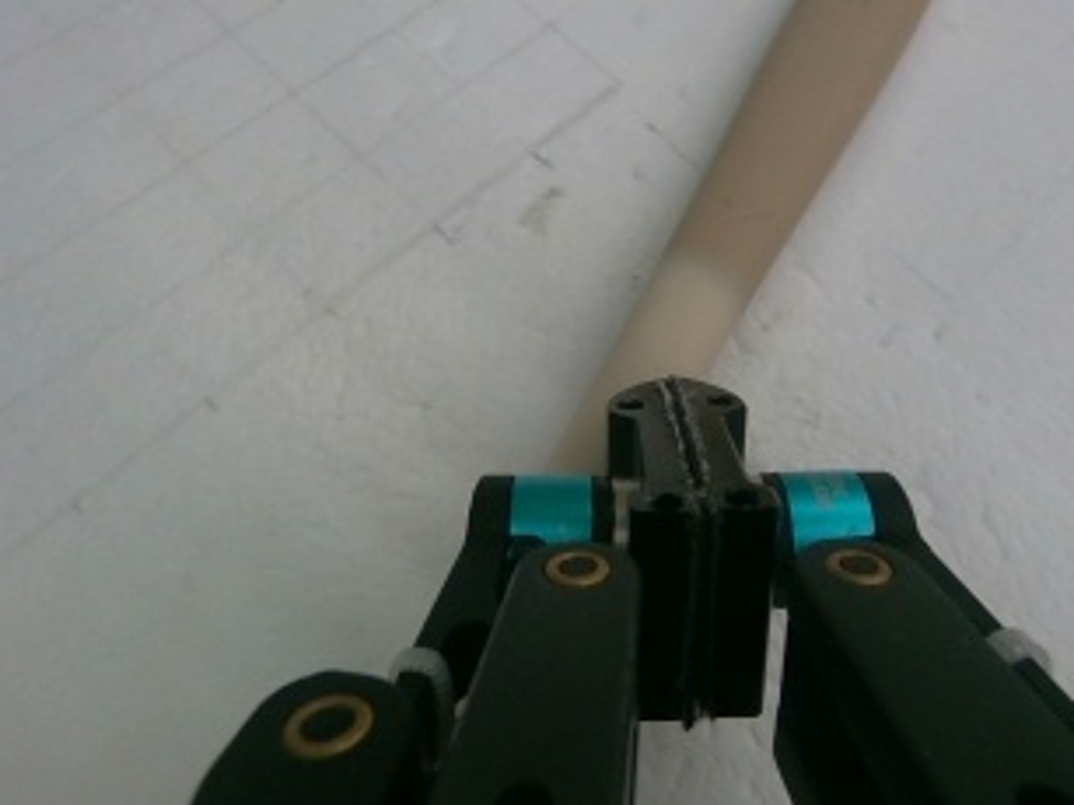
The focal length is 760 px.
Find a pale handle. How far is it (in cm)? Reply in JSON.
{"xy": [760, 194], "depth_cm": 13.5}
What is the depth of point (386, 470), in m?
0.12
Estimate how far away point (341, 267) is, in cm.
13.0
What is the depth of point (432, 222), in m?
0.13
